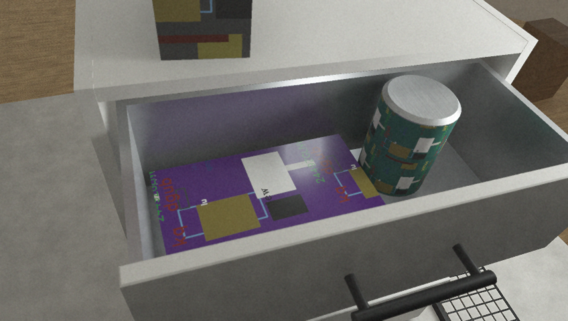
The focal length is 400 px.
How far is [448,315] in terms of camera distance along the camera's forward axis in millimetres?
649

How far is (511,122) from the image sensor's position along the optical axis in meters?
0.401

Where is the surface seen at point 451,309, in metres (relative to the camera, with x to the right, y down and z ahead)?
(0.279, 0.247, 0.657)

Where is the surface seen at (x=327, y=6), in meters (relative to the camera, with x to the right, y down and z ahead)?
(0.043, -0.154, 0.396)

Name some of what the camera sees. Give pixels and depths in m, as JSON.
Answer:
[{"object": "can", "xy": [407, 133], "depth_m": 0.357}]

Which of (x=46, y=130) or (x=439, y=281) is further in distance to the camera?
(x=46, y=130)

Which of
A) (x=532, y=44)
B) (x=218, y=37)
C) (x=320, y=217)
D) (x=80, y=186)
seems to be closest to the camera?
(x=218, y=37)

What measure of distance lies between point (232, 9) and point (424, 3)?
240mm

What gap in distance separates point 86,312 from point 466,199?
59.2 cm

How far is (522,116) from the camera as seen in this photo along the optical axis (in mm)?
388

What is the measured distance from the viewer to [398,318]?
0.615m

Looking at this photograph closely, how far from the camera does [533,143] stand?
0.381 m

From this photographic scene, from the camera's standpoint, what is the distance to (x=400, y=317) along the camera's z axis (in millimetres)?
615

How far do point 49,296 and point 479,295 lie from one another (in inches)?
27.90

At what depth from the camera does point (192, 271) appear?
208 millimetres

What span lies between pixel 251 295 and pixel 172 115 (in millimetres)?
175

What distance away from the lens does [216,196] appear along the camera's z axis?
35.9 cm

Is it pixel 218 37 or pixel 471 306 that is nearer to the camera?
pixel 218 37
